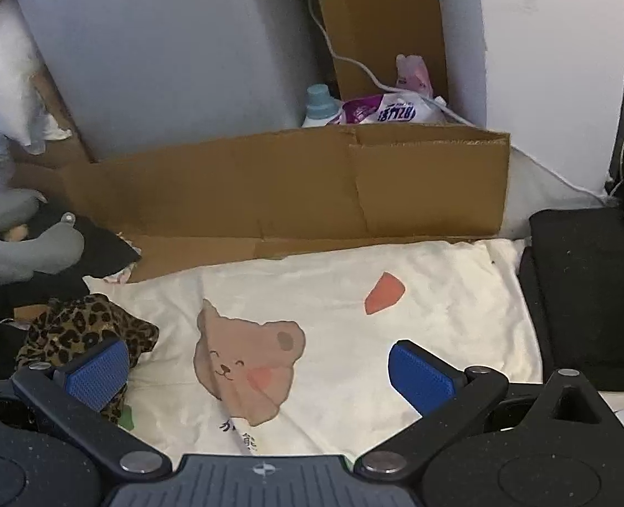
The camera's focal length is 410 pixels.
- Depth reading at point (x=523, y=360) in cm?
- Around 45.7 cm.
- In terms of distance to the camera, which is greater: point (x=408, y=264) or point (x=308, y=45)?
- Point (x=308, y=45) is further away.
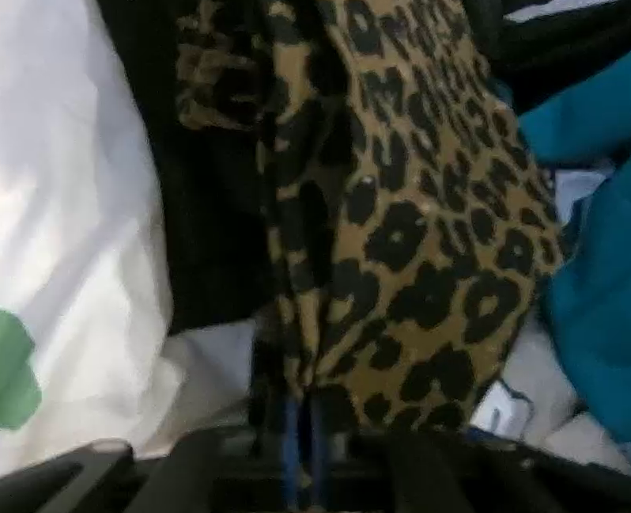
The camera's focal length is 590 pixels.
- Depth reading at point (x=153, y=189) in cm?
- Around 19.2 cm.
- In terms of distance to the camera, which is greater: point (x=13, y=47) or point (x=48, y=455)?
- Point (x=13, y=47) is further away.
